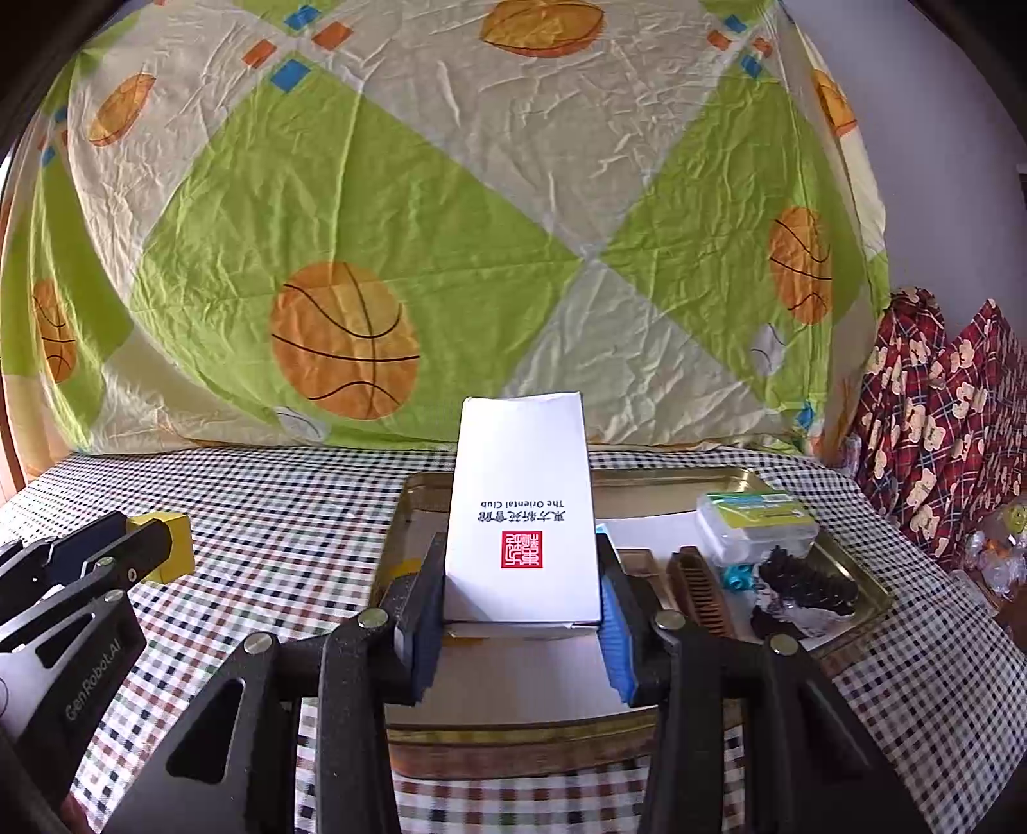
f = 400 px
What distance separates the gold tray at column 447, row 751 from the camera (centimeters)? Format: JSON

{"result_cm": 10.6}

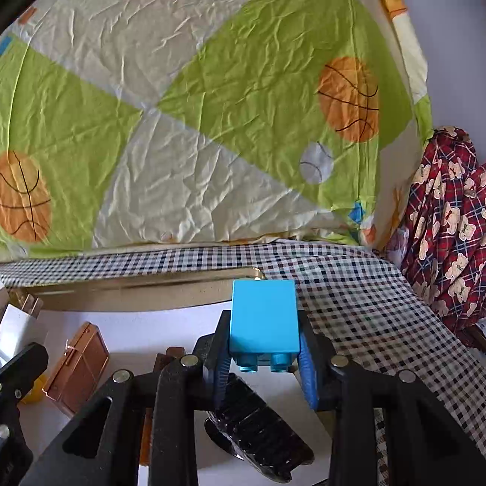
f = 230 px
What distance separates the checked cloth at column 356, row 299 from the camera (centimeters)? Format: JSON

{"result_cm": 27.3}

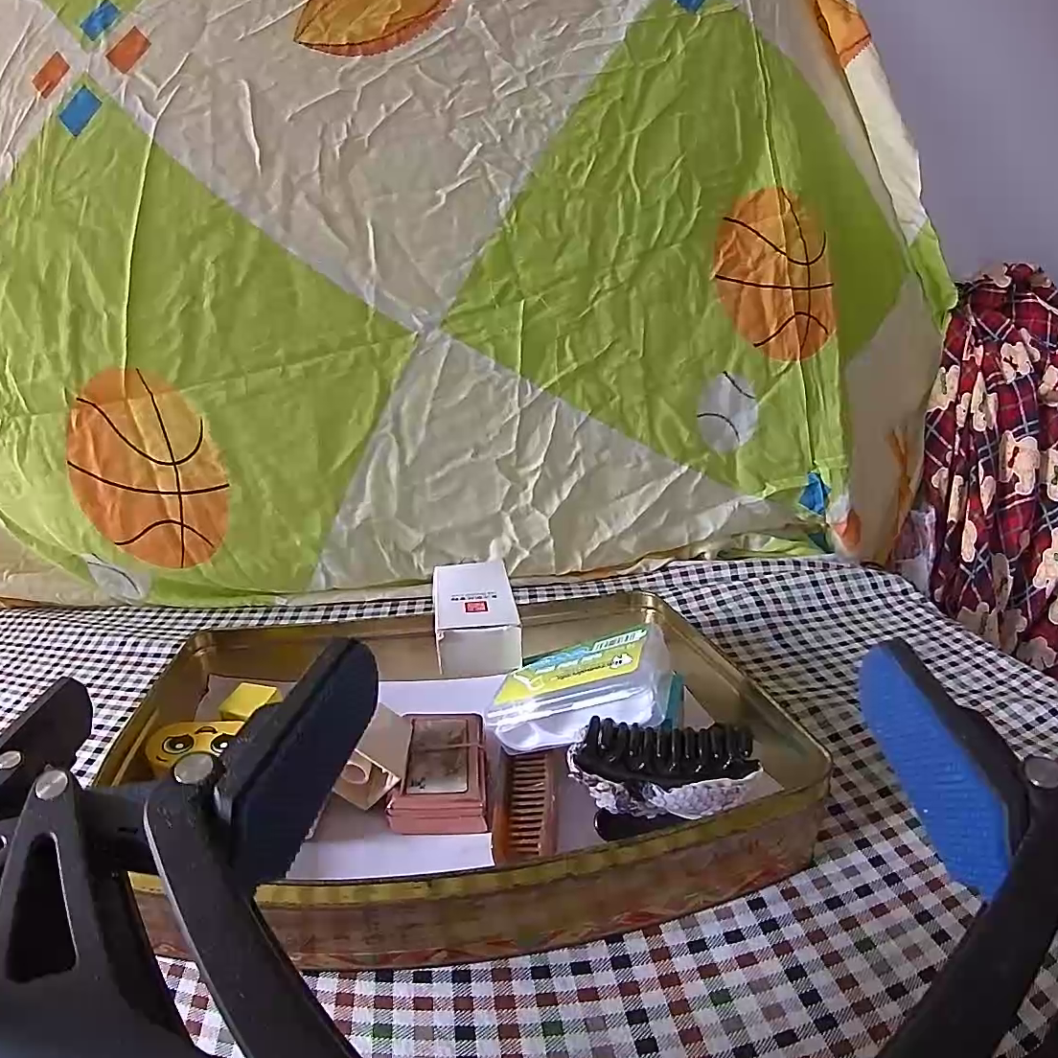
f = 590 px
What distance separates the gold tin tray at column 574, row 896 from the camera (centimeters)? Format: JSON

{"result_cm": 15.3}

